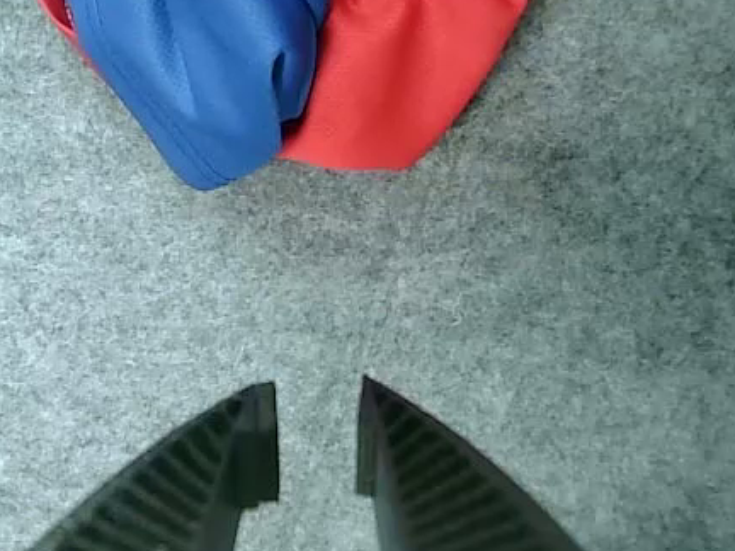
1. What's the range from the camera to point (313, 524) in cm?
24.9 centimetres
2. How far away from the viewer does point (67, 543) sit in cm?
9.3 centimetres
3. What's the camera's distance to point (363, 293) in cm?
24.2 centimetres
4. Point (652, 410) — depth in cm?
23.9 centimetres
